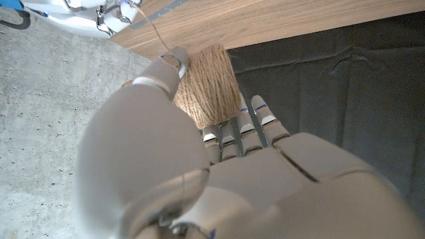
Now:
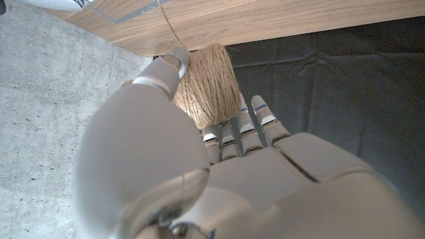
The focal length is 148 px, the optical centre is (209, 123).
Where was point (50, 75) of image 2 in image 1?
[71, 82]
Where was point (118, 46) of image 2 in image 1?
[134, 52]
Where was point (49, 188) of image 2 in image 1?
[68, 193]
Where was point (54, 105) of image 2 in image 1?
[74, 111]
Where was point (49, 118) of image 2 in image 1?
[69, 124]
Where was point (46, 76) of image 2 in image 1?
[67, 83]
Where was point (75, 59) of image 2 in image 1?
[94, 66]
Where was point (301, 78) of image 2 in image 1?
[334, 77]
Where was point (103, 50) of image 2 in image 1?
[120, 57]
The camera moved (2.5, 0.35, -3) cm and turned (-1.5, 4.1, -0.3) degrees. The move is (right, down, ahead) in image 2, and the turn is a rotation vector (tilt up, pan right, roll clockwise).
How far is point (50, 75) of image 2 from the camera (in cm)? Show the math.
Match in image 1: (71, 82)
Lens distortion: small
With the camera's turn undone = (71, 82) rotated by (1.5, -4.1, 0.3) degrees = (49, 74)
Disparity in x = 49 - 50 = -1 px, too small to triangulate
Depth ≈ 57.8 cm
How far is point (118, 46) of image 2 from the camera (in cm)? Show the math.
Match in image 1: (134, 52)
Lens distortion: small, but non-square pixels can throw off triangulation
Depth ≈ 76.4 cm
